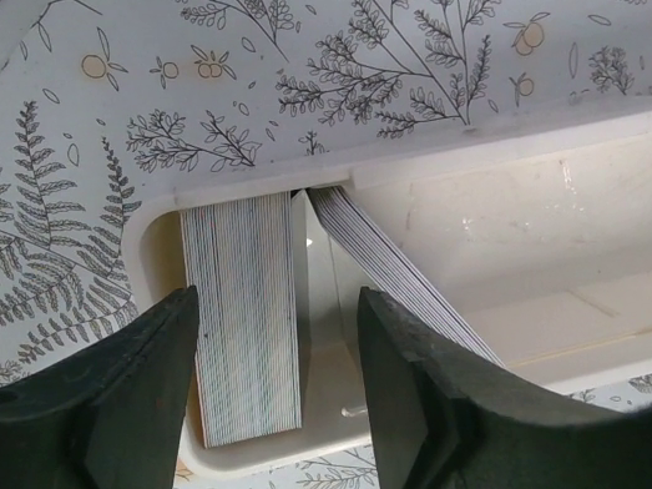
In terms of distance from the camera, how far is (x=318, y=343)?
235 mm

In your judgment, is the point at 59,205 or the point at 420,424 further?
the point at 59,205

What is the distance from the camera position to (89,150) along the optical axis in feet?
0.64

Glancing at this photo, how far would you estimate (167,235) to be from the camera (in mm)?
159

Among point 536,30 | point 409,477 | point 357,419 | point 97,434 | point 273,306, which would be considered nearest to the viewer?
point 97,434

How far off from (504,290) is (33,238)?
0.20 metres

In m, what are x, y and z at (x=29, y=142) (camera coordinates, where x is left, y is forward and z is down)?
(0.111, 0.191, -0.038)

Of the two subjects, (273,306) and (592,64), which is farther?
(592,64)

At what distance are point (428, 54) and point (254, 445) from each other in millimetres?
161

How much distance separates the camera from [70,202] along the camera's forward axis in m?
0.20

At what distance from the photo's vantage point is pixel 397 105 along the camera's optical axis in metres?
0.22

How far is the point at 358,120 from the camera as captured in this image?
21.6 cm

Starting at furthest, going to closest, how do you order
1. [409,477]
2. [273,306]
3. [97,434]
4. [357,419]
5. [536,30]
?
1. [536,30]
2. [357,419]
3. [273,306]
4. [409,477]
5. [97,434]

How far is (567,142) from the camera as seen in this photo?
0.17 metres

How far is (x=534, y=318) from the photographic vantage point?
0.23m

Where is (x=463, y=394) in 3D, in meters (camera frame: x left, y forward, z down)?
(-0.019, 0.077, 0.021)

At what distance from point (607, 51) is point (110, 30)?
0.20 metres

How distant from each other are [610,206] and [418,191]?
91 mm

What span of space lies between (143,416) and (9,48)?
161mm

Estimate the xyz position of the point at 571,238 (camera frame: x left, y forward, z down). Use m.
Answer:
(-0.110, 0.247, -0.003)

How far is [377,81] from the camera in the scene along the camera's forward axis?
21.3 cm

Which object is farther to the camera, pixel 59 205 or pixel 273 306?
pixel 59 205

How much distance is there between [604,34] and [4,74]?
0.778 ft
